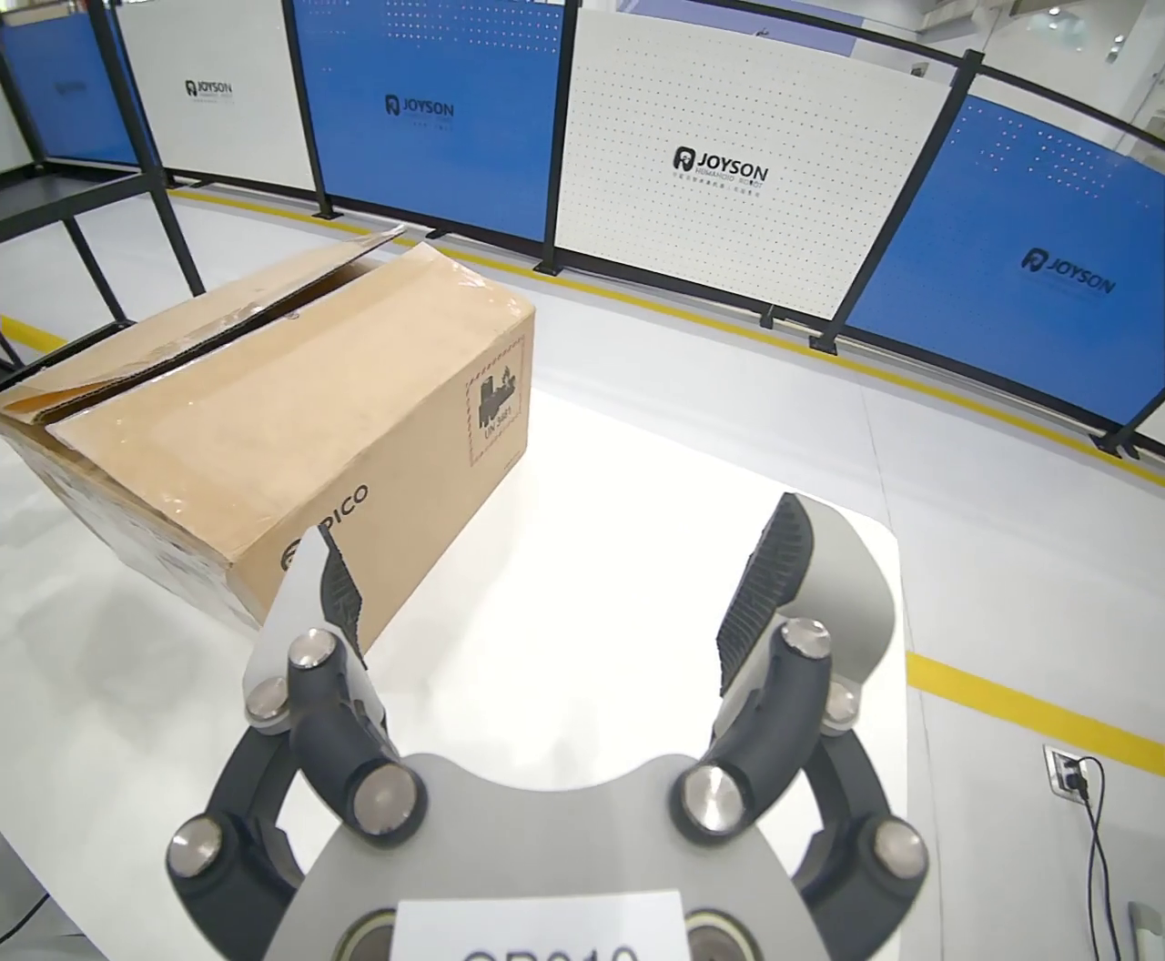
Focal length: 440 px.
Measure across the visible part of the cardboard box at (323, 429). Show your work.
Physical size ≈ 27.8 cm
Edge pixels: (172, 309), (455, 534)
Apparent size = √((455 - 172)² + (534 - 309)²) = 362 px
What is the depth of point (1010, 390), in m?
1.984
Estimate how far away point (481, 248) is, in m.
2.387
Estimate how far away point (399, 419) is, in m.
0.272
